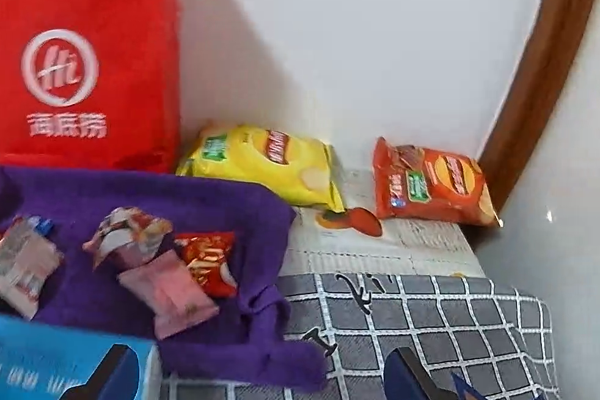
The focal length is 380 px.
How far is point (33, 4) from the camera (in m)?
0.248
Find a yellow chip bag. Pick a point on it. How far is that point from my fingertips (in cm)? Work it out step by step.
Where the fingertips would meet: at (264, 354), depth ≈ 12.9 cm
Yellow chip bag: at (267, 161), depth ≈ 42.1 cm
Ahead = object depth - fingertip depth = 42.1 - 12.9 = 29.2 cm
Right of the fingertips ≈ 0.6 cm
Down from the fingertips ≈ -13.7 cm
Distance = √(ahead² + right² + down²) = √(29.2² + 0.6² + (-13.7)²) = 32.3 cm
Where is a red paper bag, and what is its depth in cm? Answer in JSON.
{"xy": [77, 60], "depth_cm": 29.7}
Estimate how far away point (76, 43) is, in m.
0.285
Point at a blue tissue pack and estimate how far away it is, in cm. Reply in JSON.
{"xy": [22, 378], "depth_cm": 18.3}
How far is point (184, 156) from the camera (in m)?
0.424
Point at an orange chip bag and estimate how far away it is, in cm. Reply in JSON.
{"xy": [434, 189], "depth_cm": 44.7}
